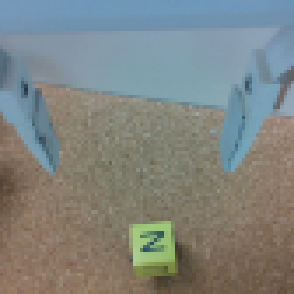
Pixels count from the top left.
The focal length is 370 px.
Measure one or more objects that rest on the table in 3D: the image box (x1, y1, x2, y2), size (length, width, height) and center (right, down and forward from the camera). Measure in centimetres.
- yellow letter cube: [130, 220, 178, 276], [3.6, 3.5, 6.8], [0.8, 9.8, 32.9] cm

